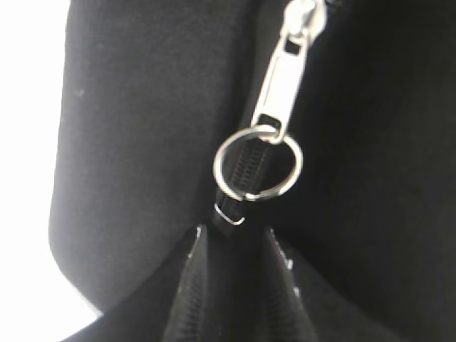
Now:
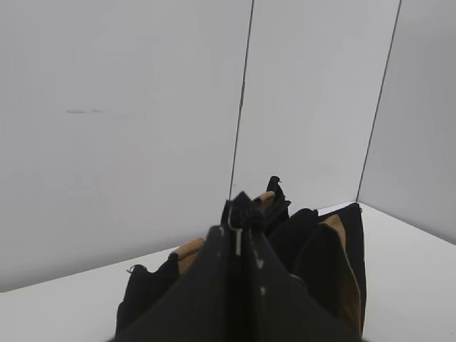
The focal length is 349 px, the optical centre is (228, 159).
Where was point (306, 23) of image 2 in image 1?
out of view
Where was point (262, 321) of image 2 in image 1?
on the gripper
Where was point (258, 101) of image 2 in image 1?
out of view
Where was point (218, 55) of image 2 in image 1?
out of view
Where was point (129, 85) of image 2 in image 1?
out of view
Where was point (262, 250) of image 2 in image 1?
on the gripper
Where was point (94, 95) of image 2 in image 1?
out of view
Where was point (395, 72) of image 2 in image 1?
out of view
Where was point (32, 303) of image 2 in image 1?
out of view
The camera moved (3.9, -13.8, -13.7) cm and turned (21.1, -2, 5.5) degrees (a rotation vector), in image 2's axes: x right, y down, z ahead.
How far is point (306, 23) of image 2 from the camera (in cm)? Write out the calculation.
In image 1: out of view, so can't triangulate
Estimated depth ≈ 62.5 cm
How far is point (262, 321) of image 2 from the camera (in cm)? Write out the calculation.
In image 1: it moves with the camera, so can't triangulate
Estimated depth ≈ 6.7 cm
